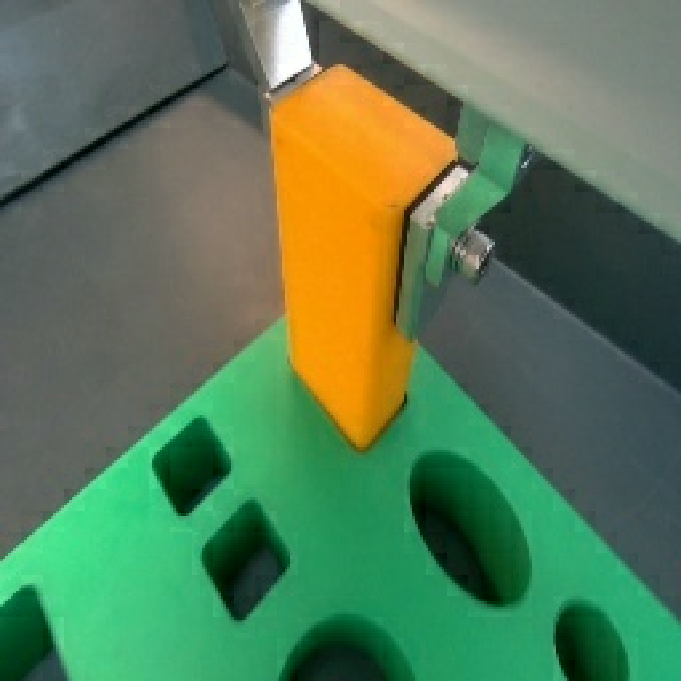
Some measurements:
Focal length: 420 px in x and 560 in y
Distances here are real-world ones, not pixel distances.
Prompt: The point at (139, 437) to the point at (528, 634), how far?
Response: ~8.0 inches

Prompt: Verify: the point at (134, 567) has smaller depth from the camera than the point at (238, 339).
Response: yes

Prompt: how much further back is the point at (139, 437) compared to the point at (246, 379)
Response: ~1.5 inches

Prompt: Assess if the point at (528, 634) is at a larger distance from the camera than the point at (184, 442).
Response: no

Prompt: Please give distance of the point at (184, 442) from the point at (134, 567).
Response: ~1.7 inches

Prompt: how far between the point at (246, 379) and the point at (238, 339)
Response: ~3.0 inches

